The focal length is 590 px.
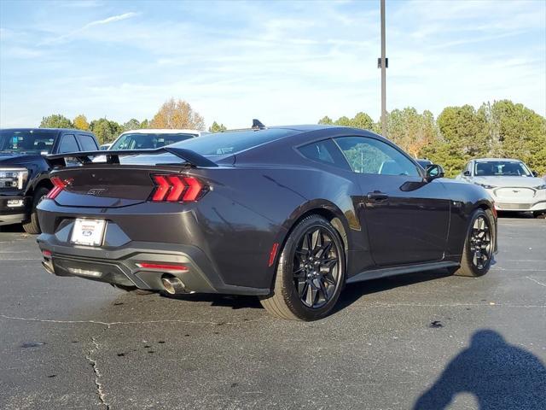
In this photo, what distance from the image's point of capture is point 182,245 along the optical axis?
12.0 feet

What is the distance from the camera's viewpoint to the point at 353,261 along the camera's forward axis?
4.67 metres

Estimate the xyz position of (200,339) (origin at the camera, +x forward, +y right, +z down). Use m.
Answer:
(3.91, -0.48, 0.89)

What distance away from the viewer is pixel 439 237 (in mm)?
5582

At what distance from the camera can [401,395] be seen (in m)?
3.01

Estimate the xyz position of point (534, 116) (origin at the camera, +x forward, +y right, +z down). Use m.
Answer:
(45.50, 20.18, -6.81)

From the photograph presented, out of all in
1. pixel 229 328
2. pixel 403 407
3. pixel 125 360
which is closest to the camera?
pixel 403 407

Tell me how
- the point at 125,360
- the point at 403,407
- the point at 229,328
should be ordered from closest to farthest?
the point at 403,407 → the point at 125,360 → the point at 229,328

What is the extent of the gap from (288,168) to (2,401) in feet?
7.75

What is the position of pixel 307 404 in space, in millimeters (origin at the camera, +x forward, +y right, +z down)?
(2889, 169, 976)

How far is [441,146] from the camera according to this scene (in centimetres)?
4638

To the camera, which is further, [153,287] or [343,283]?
[343,283]

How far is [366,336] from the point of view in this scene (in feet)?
13.2

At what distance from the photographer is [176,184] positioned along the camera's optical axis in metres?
3.75

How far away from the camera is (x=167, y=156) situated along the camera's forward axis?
13.8 feet

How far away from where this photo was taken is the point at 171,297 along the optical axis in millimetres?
5074

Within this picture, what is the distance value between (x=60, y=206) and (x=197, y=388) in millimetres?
1838

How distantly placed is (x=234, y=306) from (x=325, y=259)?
0.90 meters

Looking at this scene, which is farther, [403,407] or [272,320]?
[272,320]

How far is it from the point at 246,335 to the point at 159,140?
28.6 feet

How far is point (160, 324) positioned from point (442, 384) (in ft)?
6.74

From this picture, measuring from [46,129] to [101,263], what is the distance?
25.4ft

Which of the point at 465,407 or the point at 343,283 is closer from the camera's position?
the point at 465,407
